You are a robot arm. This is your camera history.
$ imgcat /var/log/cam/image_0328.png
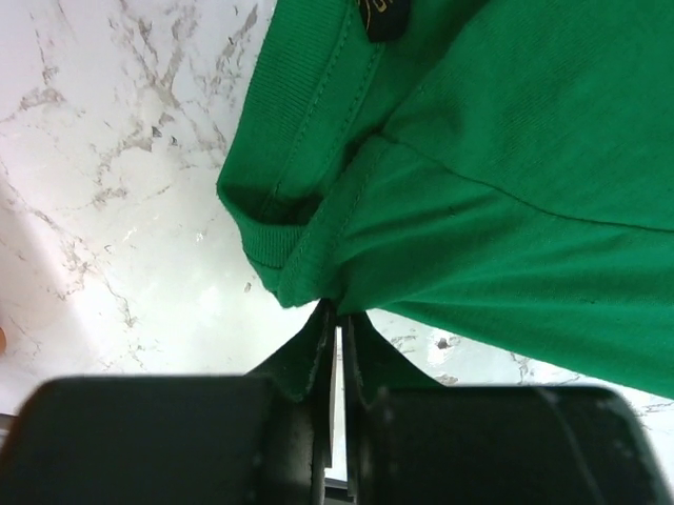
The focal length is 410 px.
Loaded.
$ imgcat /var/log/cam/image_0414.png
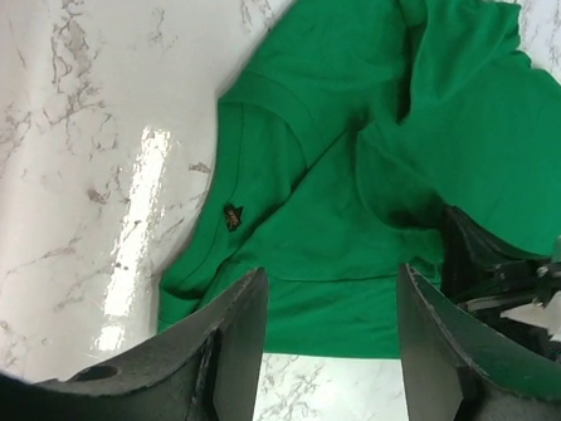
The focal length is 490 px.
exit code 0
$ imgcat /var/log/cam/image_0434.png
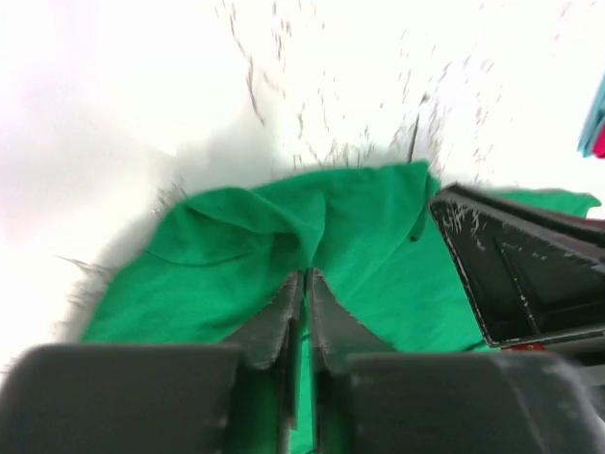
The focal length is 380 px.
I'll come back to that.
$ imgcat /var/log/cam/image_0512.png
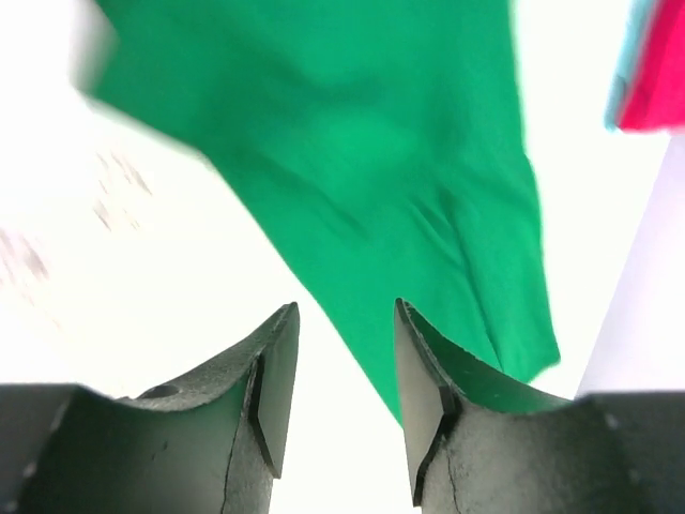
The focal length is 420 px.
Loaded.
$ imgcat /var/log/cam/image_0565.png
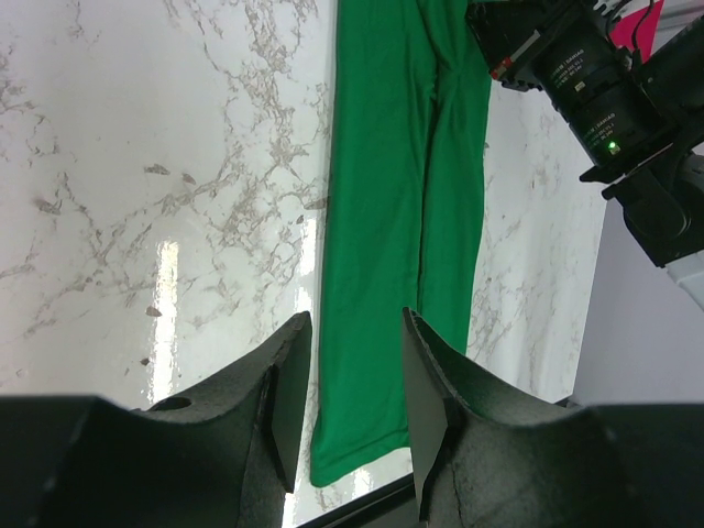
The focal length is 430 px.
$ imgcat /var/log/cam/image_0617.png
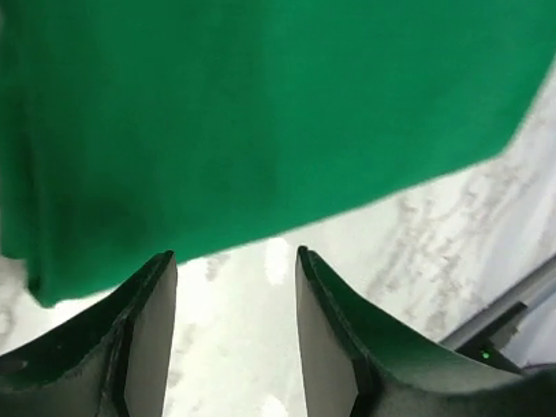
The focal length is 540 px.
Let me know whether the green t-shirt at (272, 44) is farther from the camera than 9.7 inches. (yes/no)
No.
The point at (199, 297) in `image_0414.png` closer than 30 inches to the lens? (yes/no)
Yes.
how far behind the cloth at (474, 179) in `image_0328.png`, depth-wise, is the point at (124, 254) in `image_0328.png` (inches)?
About 2.3 inches.
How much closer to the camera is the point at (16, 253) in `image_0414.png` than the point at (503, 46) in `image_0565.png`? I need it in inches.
3.6 inches.
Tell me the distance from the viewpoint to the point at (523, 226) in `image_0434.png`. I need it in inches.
About 7.0 inches.
